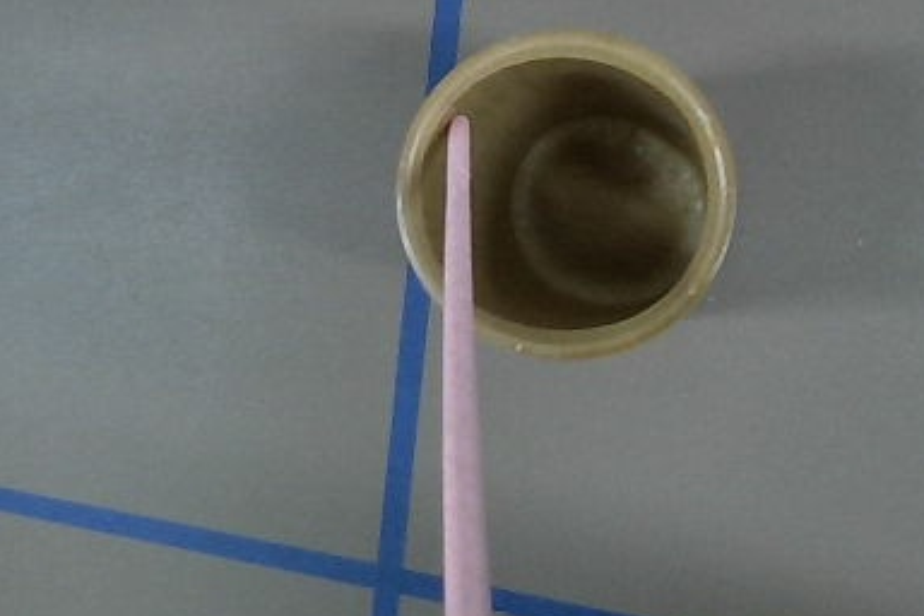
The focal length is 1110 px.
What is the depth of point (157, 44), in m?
0.434
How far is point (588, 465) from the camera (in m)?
0.402
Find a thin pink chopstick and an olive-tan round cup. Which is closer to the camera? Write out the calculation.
Thin pink chopstick: pixel (468, 581), depth ≈ 16.7 cm
Olive-tan round cup: pixel (602, 157), depth ≈ 37.9 cm
Depths: 16.7 < 37.9
Answer: thin pink chopstick
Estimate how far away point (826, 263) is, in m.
0.378
